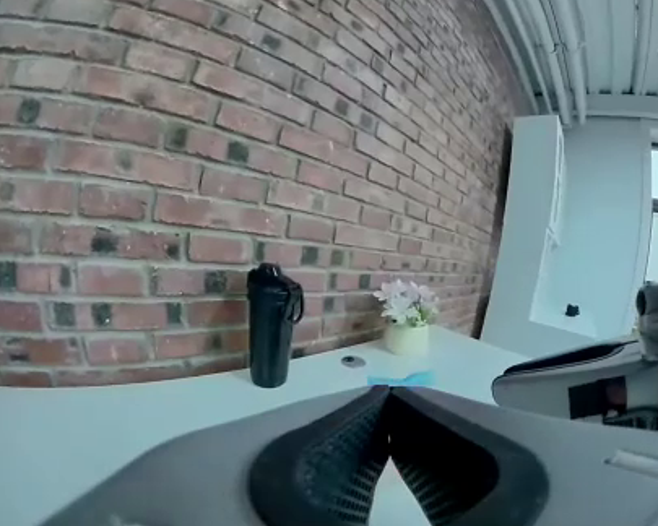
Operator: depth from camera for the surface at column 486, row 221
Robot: 107.9 cm
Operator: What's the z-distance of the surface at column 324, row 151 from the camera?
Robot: 50.8 cm
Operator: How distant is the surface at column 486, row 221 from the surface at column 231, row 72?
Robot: 121.6 cm
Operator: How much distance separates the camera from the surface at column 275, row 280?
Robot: 39.6 cm
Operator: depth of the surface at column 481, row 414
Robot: 6.1 cm
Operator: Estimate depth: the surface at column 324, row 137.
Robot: 50.0 cm
